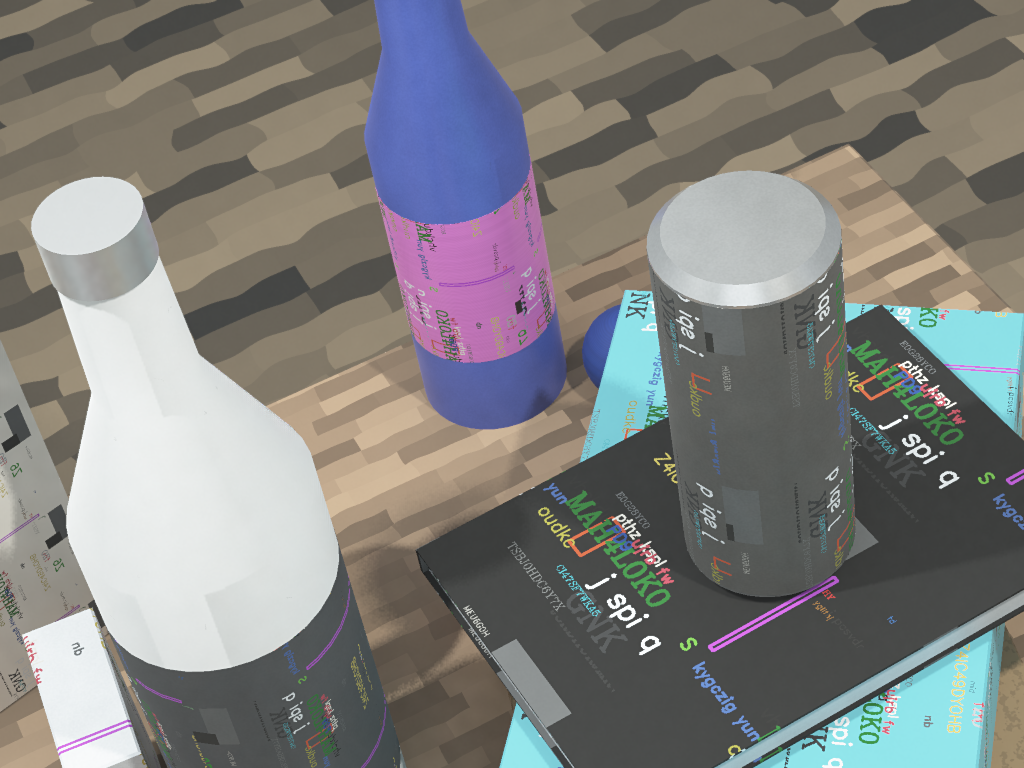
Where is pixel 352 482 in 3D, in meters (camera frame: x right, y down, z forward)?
(-0.064, 0.040, 0.940)

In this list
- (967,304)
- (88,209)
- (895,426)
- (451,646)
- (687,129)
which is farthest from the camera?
(687,129)

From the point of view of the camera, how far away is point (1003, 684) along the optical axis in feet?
2.59

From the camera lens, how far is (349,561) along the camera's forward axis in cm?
91.2

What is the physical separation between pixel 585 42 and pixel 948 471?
54.17 inches

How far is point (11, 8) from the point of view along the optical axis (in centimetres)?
222.5

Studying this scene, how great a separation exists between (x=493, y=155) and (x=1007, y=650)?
0.26 metres

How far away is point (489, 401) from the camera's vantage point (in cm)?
93.7

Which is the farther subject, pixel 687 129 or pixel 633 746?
pixel 687 129

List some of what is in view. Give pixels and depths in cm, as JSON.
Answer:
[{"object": "bottle", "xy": [202, 522], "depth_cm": 66.0}]

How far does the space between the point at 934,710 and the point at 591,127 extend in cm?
133.9

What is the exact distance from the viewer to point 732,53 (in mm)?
2031

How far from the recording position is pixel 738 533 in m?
0.69

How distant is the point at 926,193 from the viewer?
1.88 metres

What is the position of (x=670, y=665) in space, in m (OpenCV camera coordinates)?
(0.048, 0.085, 0.700)

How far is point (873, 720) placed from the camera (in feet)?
2.27

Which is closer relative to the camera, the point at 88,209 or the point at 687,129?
the point at 88,209

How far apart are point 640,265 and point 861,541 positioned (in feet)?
0.99
